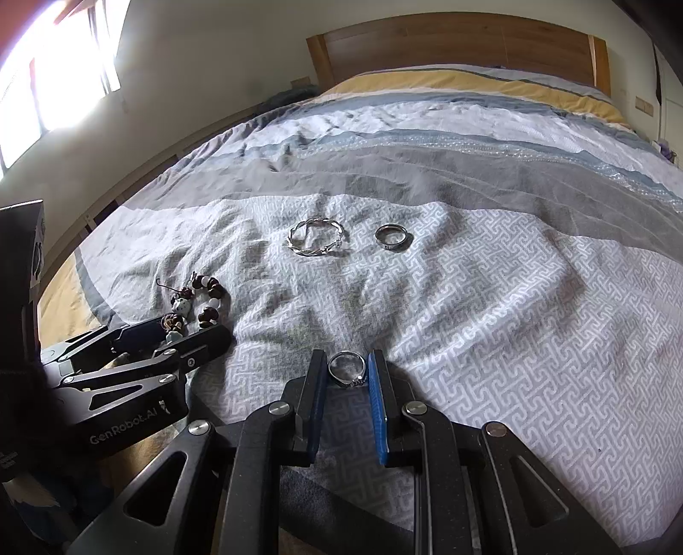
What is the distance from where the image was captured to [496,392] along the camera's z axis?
84mm

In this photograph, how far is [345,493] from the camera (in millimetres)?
72

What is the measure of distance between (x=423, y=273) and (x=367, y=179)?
118 mm

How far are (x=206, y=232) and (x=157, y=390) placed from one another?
0.182 meters

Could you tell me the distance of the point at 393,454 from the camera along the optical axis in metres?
0.064

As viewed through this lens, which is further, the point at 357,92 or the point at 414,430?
the point at 357,92

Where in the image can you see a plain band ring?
[393, 237]

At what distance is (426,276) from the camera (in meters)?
0.132

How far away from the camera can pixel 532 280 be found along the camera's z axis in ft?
0.361

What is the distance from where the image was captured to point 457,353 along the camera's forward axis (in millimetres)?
99

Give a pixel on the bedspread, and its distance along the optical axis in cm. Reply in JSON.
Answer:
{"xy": [512, 320], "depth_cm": 10.0}

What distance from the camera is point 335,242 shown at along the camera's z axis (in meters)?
0.169

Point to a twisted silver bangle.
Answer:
(316, 237)

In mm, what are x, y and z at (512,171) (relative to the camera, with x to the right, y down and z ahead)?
(157, -114, 196)

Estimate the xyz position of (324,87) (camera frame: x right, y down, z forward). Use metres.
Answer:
(-0.156, -1.370, 1.380)

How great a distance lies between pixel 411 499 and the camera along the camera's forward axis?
0.066m

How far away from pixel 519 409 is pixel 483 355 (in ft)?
0.090

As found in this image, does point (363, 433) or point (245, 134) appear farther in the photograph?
point (245, 134)

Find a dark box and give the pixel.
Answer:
[21,243]

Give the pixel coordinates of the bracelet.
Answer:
[209,299]

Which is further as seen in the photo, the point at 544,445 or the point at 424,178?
the point at 424,178

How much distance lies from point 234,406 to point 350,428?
0.052 meters

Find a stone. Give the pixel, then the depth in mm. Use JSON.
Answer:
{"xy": [348, 370], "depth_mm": 109}
